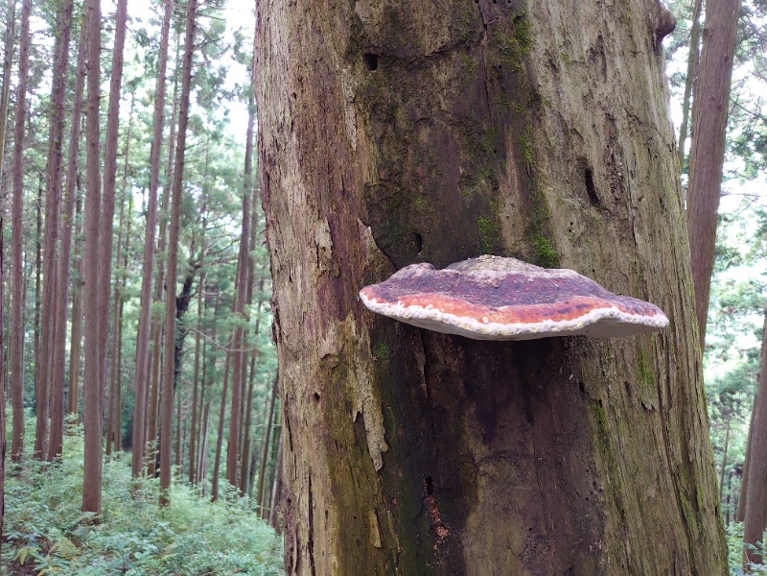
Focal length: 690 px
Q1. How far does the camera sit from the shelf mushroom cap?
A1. around 565 mm

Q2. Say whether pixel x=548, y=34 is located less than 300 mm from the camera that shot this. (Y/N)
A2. N

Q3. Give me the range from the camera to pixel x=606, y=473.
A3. around 584 mm

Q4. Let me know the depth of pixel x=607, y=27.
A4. around 605 mm

